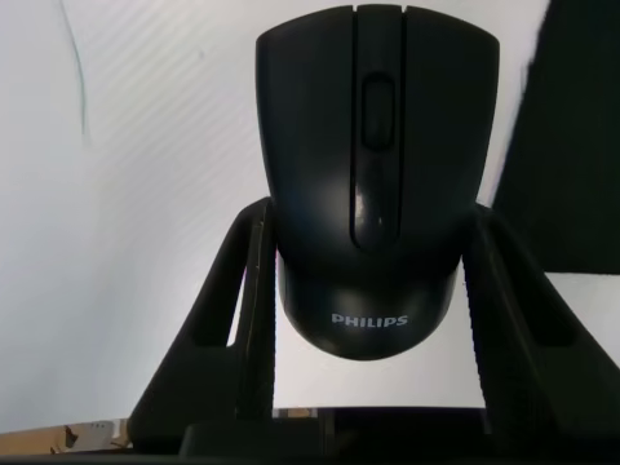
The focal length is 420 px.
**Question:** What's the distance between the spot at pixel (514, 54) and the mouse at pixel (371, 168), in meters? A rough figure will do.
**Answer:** 0.15 meters

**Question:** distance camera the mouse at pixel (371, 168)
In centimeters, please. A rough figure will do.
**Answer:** 9 centimeters

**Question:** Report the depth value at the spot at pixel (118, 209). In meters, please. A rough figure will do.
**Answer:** 0.22 meters

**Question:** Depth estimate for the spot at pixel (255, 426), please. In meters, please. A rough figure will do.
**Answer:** 0.06 meters

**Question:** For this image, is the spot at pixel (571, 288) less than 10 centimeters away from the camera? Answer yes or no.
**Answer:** no

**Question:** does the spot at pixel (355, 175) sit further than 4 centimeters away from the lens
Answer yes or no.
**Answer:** yes

